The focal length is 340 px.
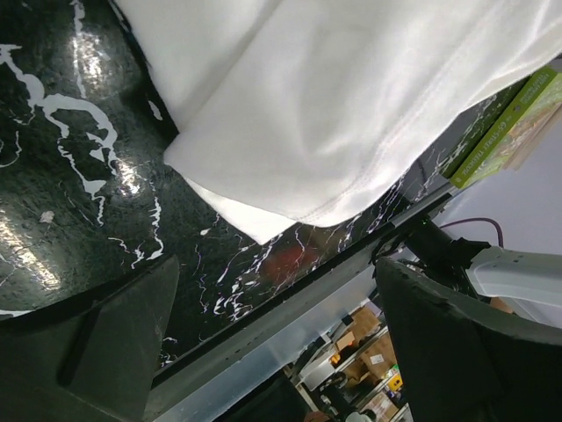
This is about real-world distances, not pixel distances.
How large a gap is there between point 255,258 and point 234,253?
0.036m

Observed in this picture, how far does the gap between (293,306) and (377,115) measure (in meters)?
0.403

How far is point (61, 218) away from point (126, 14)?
0.293 feet

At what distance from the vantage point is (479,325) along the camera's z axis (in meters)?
0.073

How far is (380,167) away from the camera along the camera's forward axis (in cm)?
13.9

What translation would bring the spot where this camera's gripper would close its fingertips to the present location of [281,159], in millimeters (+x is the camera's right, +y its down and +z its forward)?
(2, -40, -18)

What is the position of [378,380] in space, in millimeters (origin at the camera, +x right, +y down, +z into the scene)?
(980, 1682, 3448)

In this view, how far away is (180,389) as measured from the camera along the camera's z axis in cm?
42.2

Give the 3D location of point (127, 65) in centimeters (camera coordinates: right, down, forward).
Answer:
(-5.0, -4.8, 11.1)

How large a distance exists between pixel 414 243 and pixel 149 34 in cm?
56.9

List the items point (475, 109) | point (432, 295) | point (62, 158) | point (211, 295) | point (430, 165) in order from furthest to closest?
point (430, 165) → point (475, 109) → point (211, 295) → point (62, 158) → point (432, 295)

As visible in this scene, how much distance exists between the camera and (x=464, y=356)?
76 millimetres

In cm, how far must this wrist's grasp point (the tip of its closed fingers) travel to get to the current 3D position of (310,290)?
34.9

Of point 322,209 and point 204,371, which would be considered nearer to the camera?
point 322,209

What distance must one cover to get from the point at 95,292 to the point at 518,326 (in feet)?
0.344

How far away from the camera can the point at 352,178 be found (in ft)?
0.453

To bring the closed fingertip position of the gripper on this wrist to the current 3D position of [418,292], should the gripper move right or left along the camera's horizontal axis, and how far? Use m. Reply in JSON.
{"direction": "right", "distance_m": 0.043}

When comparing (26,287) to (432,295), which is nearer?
(432,295)

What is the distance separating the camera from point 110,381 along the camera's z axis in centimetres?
9.0

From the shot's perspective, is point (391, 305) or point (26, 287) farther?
point (26, 287)

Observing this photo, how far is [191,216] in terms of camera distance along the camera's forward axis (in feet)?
0.629

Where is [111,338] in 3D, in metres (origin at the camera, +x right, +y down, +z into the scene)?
(-0.045, 0.033, 0.090)

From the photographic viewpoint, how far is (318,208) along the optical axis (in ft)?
0.490

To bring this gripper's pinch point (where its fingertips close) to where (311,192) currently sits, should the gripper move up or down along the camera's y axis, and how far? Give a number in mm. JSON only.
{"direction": "up", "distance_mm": 28}

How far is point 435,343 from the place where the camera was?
9.1cm

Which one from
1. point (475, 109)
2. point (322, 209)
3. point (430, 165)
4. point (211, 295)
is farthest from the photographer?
point (430, 165)

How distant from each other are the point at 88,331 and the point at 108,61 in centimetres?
8.0
